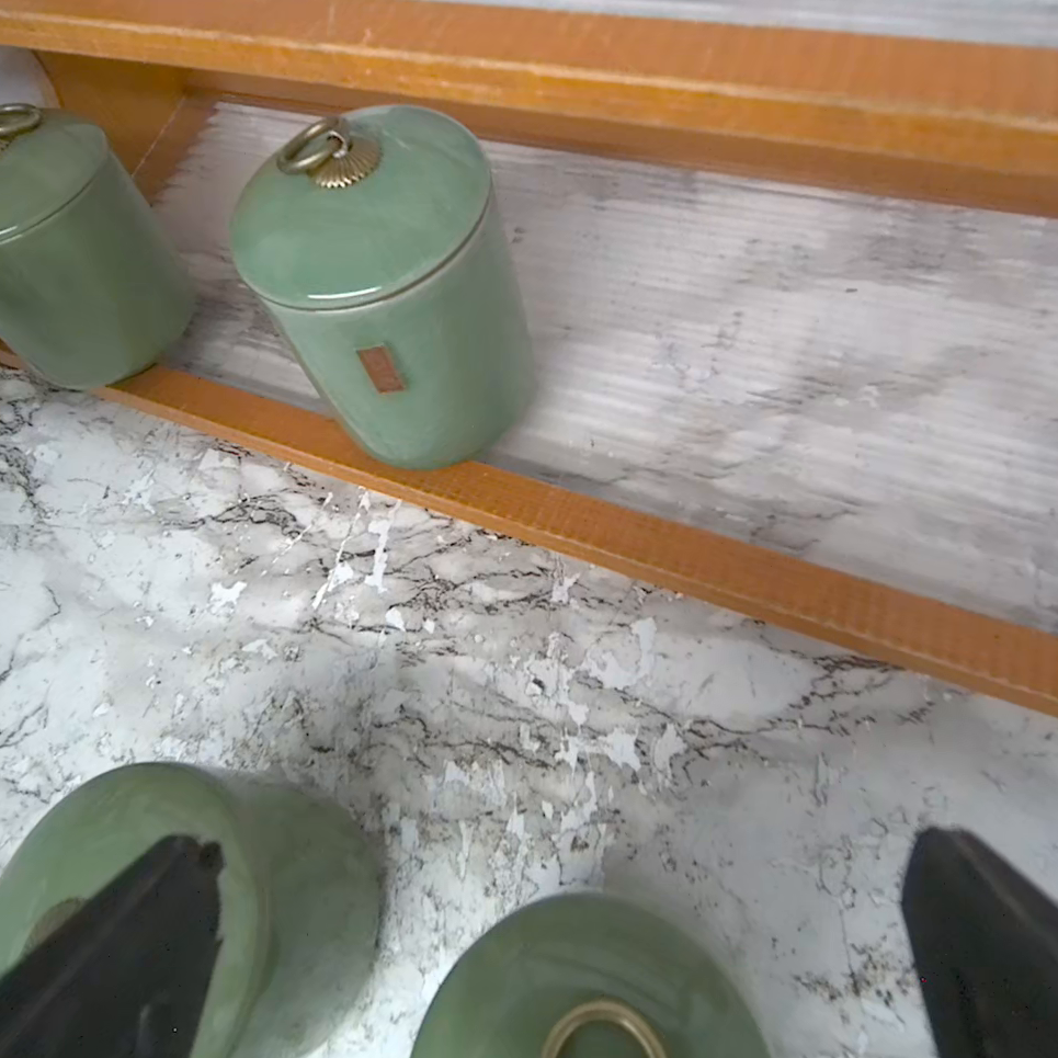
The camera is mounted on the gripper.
Question: Reading the photo left to right like a line of English text, do you come to the straddled green canister at column 22, row 213 after or before the photo's centre?
Answer: before

Question: Numbering them 1 and 2 from the right in this photo, which gets number 1, the sage green tea canister at column 366, row 227 or the straddled green canister at column 22, row 213?
Answer: the sage green tea canister

Question: After a pan to centre the sage green tea canister at column 366, row 227 that goes twice as far as needed, on which side of centre does the sage green tea canister at column 366, row 227 end up, left or right?
Answer: right

